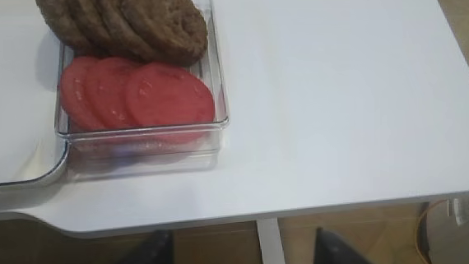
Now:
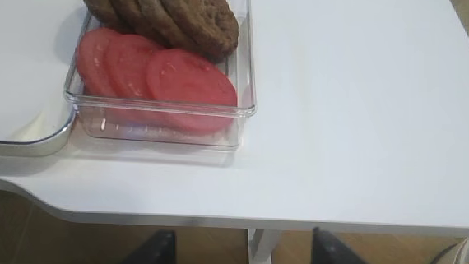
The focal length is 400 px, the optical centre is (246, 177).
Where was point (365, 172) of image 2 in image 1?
[339, 154]
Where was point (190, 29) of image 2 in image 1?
[159, 43]
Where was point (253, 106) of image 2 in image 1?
[227, 117]
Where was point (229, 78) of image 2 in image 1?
[203, 81]
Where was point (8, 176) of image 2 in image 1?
[20, 208]
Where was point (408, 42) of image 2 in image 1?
[374, 9]
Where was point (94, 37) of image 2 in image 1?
[71, 71]
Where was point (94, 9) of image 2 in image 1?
[66, 40]
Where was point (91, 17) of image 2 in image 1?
[65, 47]
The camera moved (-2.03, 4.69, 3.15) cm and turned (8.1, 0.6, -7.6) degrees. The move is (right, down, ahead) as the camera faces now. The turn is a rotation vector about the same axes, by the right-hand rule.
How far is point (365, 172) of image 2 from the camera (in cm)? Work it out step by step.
Match in image 1: (339, 154)
Lens distortion: small
Without the rotation = (339, 154) rotated by (-8.1, -0.6, 7.6) degrees = (333, 223)
Disparity in y = 223 - 172 = 51 px
Pixels from centre = 223 - 177 = 46 px
Depth = (focal length × move down - pixels from centre × move ahead) / disparity = (400 × 4.69 - 46 × 3.15) / 51 = (1876 - 144.9) / 51 = 1731.1 / 51 = 33.9 cm
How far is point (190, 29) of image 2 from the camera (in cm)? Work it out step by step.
Match in image 1: (159, 43)
Lens distortion: small
Without the rotation = (159, 43) rotated by (-8.1, -0.6, 7.6) degrees = (172, 93)
Disparity in y = 93 - 29 = 64 px
Pixels from centre = 93 - 177 = -84 px
Depth = (focal length × move down - pixels from centre × move ahead) / disparity = (400 × 4.69 - (-84) × 3.15) / 64 = (1876 - (-264.6)) / 64 = 2140.6 / 64 = 33.4 cm
